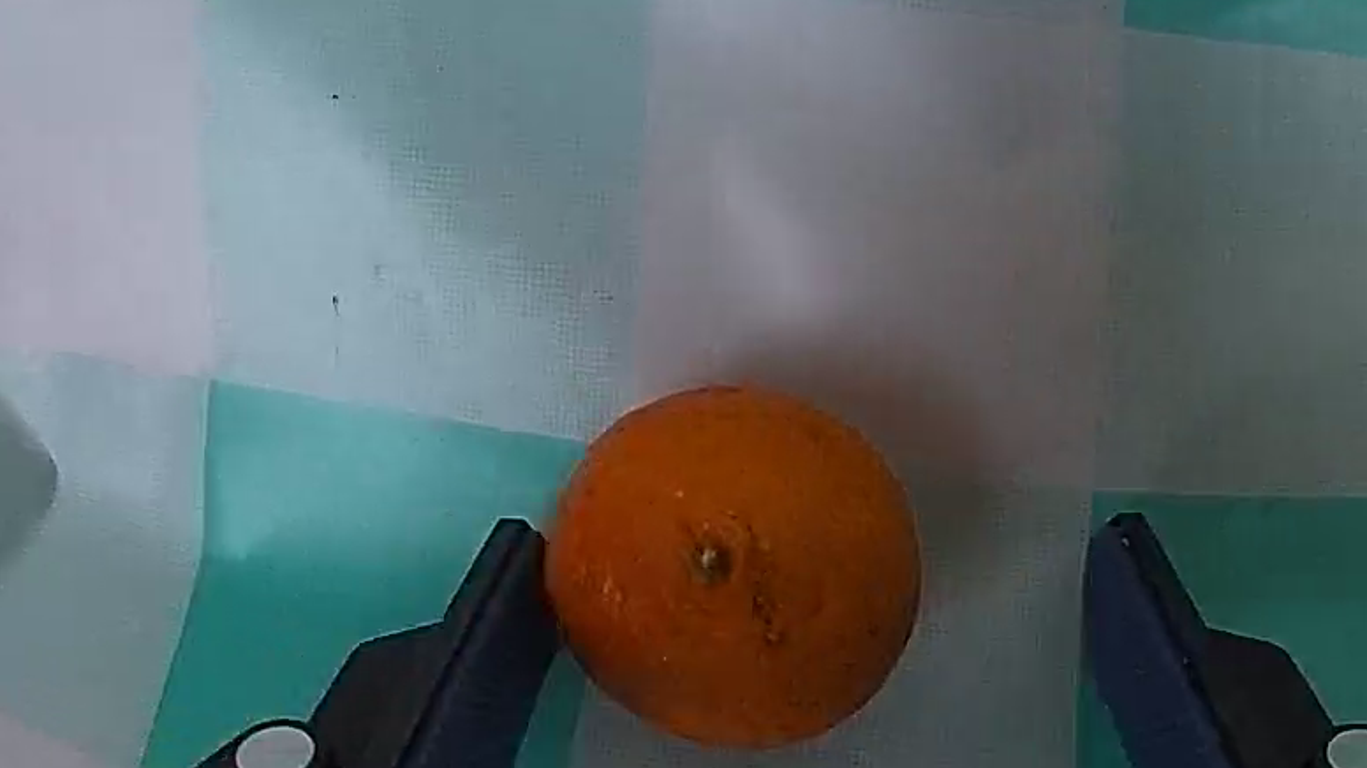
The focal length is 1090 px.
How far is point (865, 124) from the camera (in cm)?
12.8
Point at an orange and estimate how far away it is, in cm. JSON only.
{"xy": [737, 541], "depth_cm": 9.8}
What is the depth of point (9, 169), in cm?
12.1
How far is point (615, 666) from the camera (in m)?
0.10
